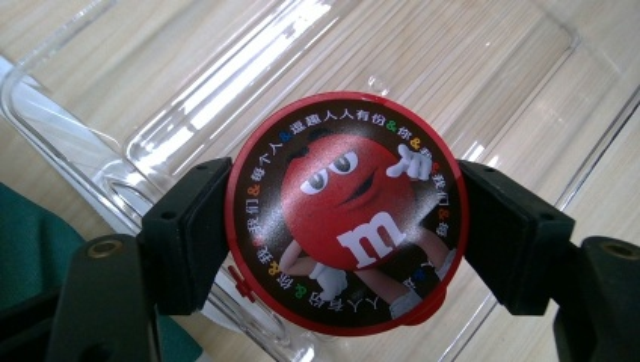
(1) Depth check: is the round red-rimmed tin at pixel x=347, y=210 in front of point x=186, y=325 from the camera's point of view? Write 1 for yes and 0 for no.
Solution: 1
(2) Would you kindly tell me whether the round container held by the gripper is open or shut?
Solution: The round container is shut.
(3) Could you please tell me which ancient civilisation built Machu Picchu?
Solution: The Inca.
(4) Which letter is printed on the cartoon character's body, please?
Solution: A white letter "m".
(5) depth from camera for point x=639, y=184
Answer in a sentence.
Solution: Along the camera's viewing axis, point x=639, y=184 is 21.4 cm out.
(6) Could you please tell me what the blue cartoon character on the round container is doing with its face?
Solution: It's smirking, but it's red, not blue.
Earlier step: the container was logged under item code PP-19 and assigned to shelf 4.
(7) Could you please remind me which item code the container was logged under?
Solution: The container was logged under item code PP-19.
